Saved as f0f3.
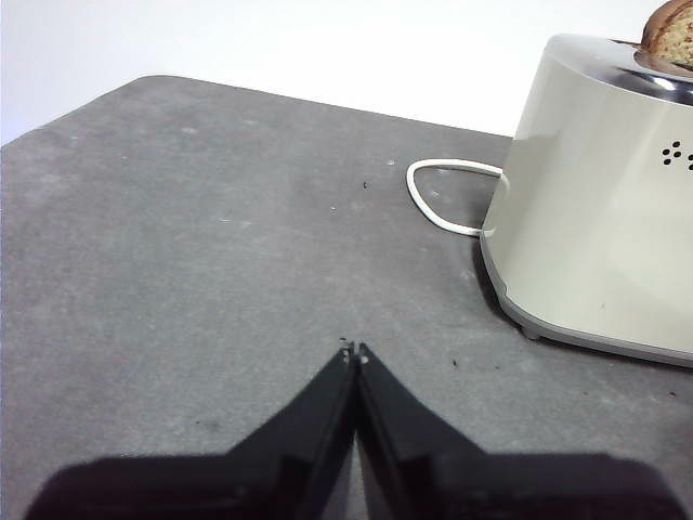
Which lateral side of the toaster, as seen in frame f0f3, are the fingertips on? Left
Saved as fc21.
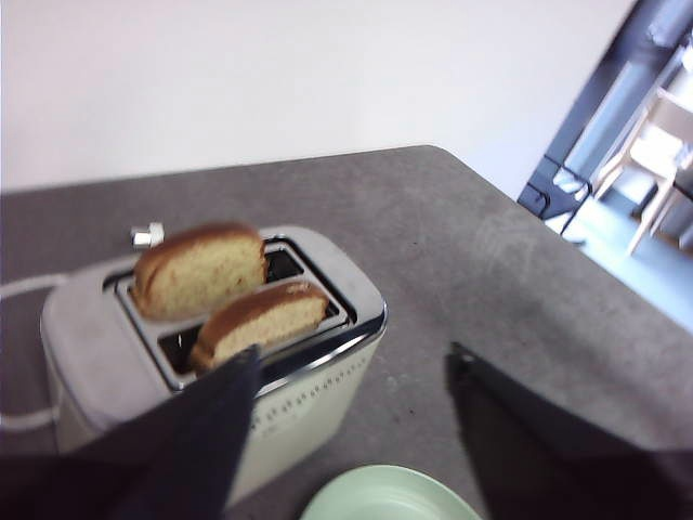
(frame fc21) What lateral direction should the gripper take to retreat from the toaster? Right
